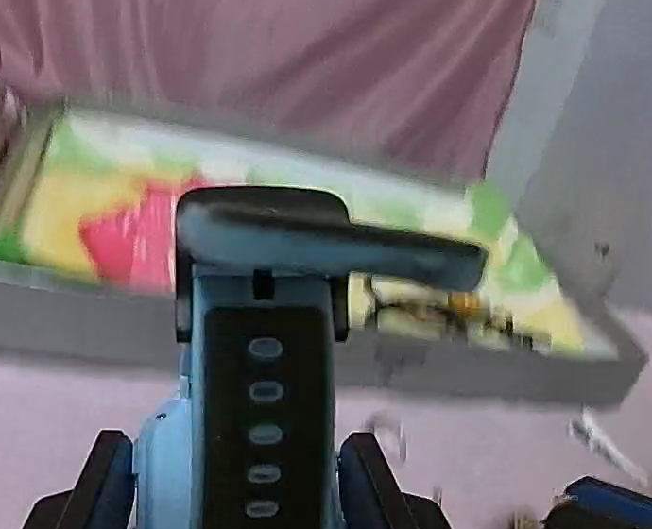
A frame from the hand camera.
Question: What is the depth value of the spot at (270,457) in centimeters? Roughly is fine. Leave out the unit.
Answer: 8

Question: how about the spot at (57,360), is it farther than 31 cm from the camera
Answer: nope

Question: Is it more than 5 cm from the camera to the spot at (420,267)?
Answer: yep

